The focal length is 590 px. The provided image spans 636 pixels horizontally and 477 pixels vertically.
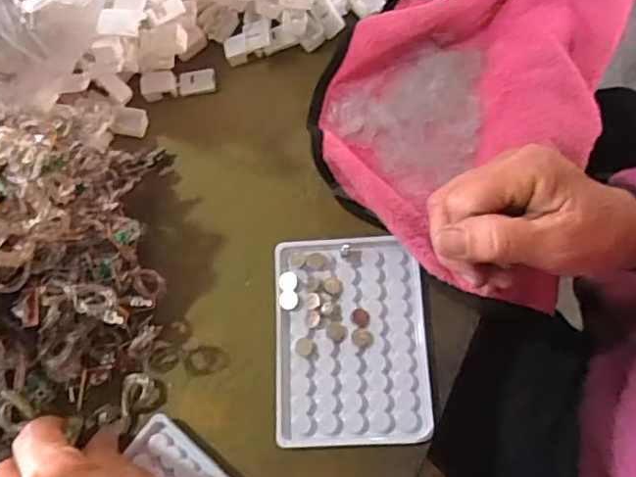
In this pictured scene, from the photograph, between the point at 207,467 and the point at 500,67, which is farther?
the point at 500,67

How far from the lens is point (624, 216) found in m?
0.312

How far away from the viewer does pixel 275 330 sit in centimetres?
38.6

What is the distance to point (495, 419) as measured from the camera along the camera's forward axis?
403 millimetres

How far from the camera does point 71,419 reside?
0.376m

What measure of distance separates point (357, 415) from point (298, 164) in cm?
17.7

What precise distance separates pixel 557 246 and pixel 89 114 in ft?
1.039

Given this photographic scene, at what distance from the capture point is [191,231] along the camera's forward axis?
16.29 inches

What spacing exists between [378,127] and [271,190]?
8.8cm

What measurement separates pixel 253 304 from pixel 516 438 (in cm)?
19.9

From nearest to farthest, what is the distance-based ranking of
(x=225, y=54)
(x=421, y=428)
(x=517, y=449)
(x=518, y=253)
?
(x=518, y=253), (x=421, y=428), (x=517, y=449), (x=225, y=54)

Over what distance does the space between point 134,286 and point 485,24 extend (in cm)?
31.5

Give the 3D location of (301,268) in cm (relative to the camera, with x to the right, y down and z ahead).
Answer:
(-1.1, 2.0, 39.2)

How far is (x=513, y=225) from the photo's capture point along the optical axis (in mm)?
303

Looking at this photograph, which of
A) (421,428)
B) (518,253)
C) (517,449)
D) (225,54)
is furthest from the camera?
(225,54)

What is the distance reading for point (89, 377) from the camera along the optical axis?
1.218 ft

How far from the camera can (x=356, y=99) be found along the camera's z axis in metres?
0.428

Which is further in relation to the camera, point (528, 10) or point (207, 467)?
point (528, 10)

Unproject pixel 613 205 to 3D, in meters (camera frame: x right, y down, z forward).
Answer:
(0.157, -0.018, 0.310)

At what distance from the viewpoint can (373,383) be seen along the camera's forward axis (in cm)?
36.5

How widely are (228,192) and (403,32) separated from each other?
0.171 metres

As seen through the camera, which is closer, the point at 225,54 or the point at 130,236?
the point at 130,236

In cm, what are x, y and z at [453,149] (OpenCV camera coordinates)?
(9.4, -6.2, 40.7)
